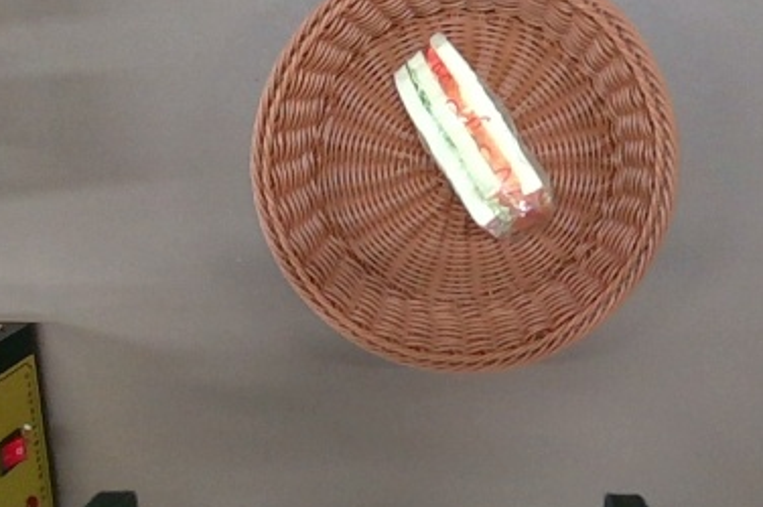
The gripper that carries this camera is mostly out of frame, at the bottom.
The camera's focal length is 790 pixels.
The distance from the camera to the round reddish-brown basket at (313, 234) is 58.5 cm.
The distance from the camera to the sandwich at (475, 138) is 49.0 cm.
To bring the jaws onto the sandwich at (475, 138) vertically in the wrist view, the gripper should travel 6.8 cm up.
